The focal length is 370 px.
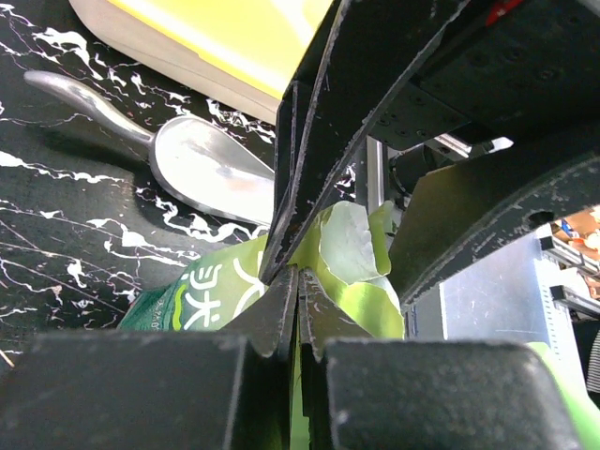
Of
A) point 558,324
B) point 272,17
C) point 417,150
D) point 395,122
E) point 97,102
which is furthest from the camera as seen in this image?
point 558,324

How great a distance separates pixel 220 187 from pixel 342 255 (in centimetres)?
23.5

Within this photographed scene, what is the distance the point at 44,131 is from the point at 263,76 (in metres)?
0.187

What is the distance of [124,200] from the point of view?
12.31 inches

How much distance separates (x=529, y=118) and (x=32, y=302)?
309 mm

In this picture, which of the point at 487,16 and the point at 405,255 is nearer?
the point at 487,16

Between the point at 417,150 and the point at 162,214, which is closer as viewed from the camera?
the point at 162,214

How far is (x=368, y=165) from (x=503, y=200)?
427 millimetres

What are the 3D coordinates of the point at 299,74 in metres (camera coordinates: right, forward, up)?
(-0.001, 0.134, 0.057)

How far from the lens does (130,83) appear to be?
0.347 m

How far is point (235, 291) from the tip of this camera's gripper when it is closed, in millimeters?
34

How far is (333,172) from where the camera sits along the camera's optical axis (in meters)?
0.114

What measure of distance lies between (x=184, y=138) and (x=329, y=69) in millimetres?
260

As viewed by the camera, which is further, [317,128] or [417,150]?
[417,150]

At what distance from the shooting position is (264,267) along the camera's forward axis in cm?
14.3

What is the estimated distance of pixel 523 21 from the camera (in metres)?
0.080

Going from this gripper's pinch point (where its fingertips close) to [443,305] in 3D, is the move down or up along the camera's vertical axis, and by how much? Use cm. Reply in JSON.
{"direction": "down", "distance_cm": 9.2}

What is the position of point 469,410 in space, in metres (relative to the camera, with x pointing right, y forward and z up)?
(0.014, 0.030, -0.015)

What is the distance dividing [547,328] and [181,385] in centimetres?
84.5

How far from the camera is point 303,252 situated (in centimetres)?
14.5

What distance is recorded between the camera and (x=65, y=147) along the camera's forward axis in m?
0.297

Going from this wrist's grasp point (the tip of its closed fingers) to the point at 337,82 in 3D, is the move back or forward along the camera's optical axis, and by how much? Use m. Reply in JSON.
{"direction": "back", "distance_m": 0.056}

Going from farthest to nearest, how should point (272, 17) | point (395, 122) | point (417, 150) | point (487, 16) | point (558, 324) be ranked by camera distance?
point (558, 324), point (417, 150), point (272, 17), point (395, 122), point (487, 16)

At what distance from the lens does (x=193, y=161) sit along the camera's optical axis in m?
0.331

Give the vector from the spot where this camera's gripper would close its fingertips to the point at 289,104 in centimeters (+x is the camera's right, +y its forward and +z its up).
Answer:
(-0.3, 0.7, 7.2)

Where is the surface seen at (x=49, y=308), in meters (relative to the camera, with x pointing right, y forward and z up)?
(-0.181, 0.260, -0.058)

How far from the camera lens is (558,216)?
114 millimetres
